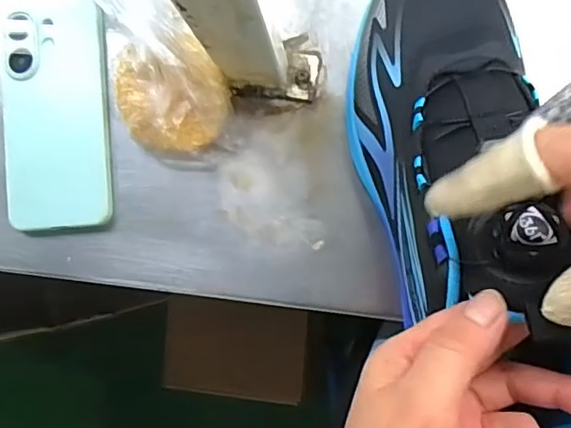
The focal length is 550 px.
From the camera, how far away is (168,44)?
338 mm

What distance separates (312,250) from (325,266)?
0.045ft

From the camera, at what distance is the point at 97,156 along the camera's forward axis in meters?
0.384

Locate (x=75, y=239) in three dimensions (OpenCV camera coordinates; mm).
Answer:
(-151, 18, 387)

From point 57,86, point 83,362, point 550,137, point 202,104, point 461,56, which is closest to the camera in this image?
point 550,137

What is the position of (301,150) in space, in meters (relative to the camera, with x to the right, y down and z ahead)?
(0.010, -0.042, 0.372)

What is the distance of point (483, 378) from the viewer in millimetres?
252

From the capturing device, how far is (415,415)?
203 millimetres

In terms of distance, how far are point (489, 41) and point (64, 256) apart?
303mm

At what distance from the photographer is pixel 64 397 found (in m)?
1.167

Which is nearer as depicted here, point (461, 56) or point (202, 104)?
point (461, 56)

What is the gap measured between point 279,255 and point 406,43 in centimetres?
15.2

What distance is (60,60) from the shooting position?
387mm

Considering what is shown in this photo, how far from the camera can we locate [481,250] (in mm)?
247

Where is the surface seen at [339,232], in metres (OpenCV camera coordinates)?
(0.035, 0.012, 0.367)

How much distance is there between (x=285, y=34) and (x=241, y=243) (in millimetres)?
144

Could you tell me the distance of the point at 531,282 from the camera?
0.232 meters

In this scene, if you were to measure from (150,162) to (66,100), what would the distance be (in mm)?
73

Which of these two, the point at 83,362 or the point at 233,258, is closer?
the point at 233,258

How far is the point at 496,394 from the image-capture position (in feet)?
0.819

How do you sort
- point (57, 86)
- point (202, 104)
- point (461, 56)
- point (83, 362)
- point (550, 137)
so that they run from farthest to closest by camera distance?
point (83, 362), point (57, 86), point (202, 104), point (461, 56), point (550, 137)

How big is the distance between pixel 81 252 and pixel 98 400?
926mm

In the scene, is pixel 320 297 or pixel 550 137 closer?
pixel 550 137
